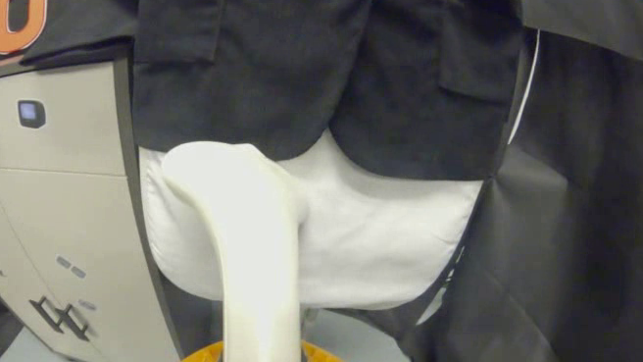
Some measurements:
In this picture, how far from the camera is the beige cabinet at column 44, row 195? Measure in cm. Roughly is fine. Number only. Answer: 30
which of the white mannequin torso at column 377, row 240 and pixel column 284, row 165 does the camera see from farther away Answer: white mannequin torso at column 377, row 240
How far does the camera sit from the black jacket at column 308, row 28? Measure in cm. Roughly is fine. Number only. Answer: 23
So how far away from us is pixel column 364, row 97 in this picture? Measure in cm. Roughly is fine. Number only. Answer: 28
